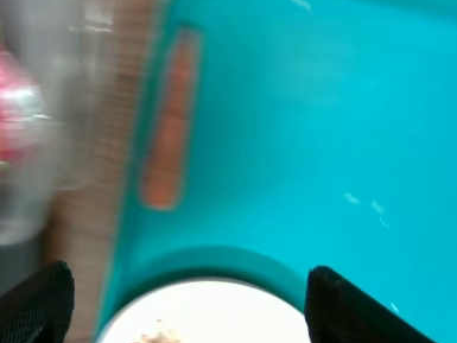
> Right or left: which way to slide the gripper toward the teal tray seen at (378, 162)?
Right, that's it.
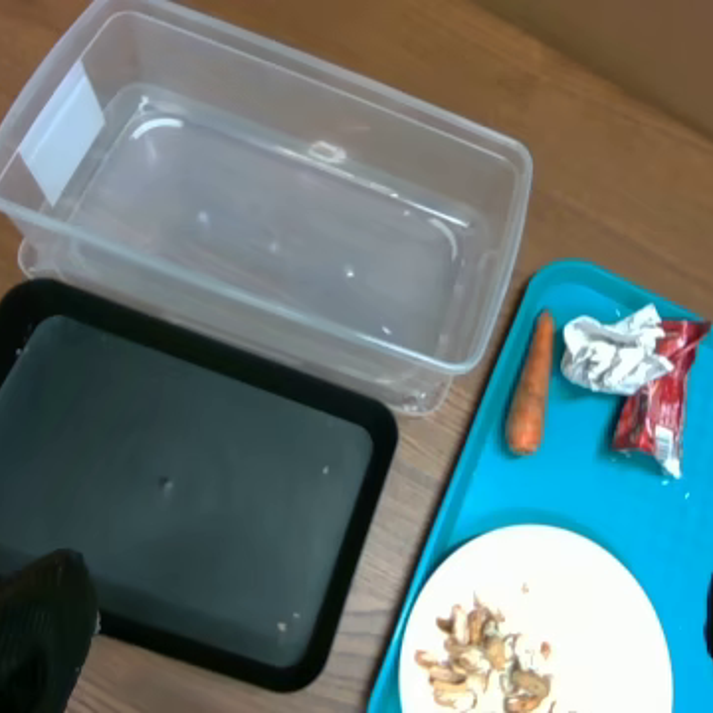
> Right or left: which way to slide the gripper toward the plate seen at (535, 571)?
Right, that's it.
